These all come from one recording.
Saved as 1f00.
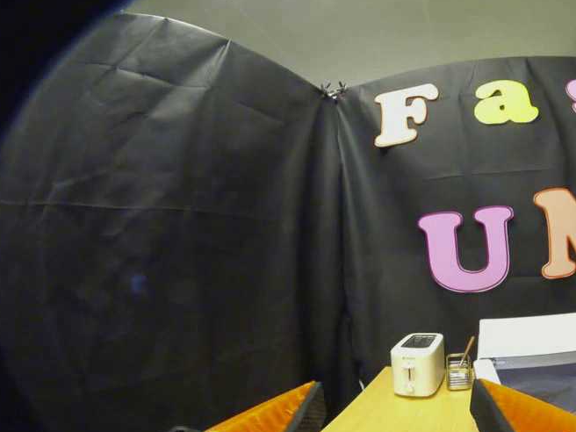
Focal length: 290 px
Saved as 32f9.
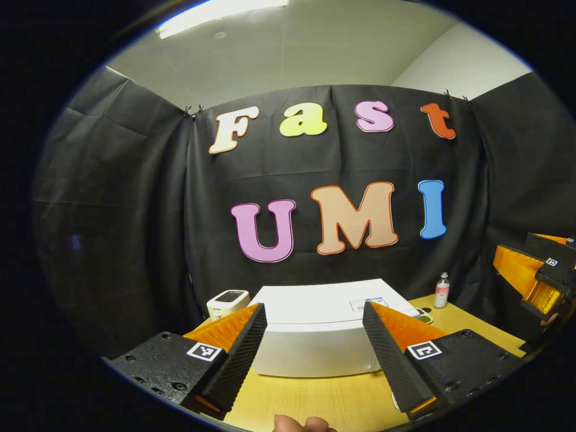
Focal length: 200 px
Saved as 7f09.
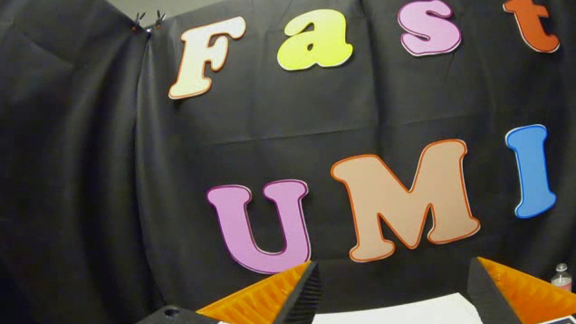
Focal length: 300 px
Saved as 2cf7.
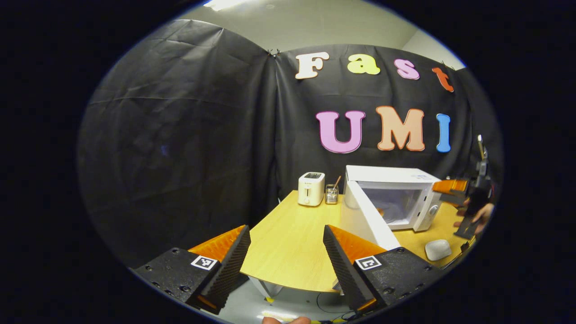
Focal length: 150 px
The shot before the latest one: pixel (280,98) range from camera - 81.0 cm.
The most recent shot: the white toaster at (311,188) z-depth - 69.9 cm.
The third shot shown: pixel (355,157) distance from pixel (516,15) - 81.6 cm.
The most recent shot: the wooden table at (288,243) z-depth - 44.0 cm.
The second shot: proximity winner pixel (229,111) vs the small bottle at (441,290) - The small bottle at (441,290).
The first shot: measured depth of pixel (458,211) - 77.0 cm.
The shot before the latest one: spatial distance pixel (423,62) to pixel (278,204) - 60.9 cm.
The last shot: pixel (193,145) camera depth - 48.6 cm.
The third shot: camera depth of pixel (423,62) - 72.1 cm.
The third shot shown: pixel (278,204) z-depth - 76.3 cm.
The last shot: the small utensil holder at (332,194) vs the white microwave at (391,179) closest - The white microwave.
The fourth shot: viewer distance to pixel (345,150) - 85.3 cm.
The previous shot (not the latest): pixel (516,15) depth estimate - 63.8 cm.
